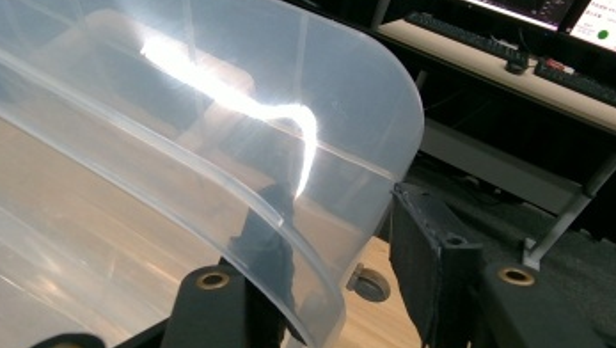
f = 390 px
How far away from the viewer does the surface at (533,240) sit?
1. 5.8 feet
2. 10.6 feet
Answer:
1
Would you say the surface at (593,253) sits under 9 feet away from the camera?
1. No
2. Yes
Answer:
2
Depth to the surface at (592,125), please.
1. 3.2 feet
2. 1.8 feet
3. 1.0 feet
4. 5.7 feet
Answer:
1
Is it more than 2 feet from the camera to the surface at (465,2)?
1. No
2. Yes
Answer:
2
